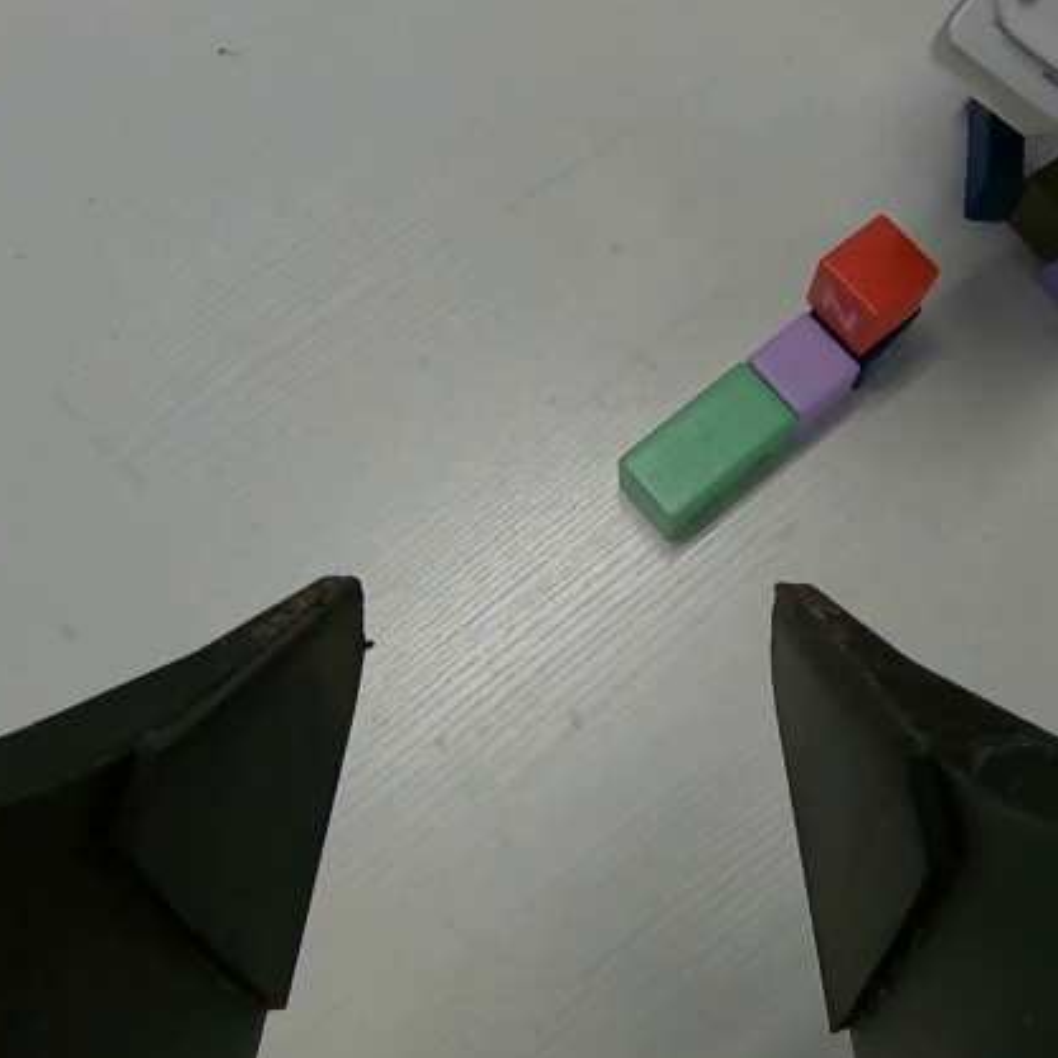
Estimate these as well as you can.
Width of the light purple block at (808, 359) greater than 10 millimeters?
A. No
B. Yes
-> B
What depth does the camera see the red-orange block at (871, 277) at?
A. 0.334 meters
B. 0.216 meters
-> A
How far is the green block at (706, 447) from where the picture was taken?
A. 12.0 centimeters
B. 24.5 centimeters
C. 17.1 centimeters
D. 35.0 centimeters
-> D
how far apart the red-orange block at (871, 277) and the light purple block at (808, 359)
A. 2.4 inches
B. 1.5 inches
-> B
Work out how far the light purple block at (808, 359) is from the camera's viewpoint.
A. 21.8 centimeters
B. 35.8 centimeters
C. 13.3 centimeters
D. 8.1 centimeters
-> B
